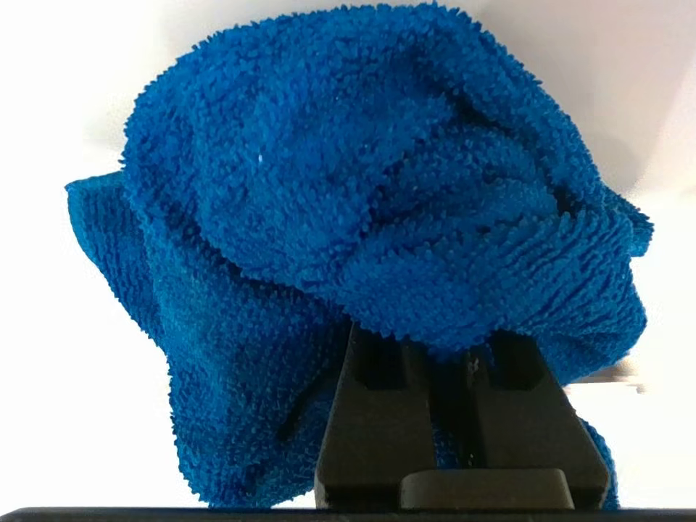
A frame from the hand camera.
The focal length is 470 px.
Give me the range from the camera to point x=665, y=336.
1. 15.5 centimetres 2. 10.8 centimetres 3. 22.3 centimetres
1
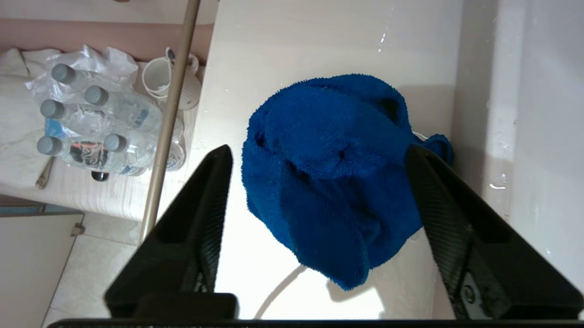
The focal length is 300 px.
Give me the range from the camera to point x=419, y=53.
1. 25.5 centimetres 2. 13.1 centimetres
1
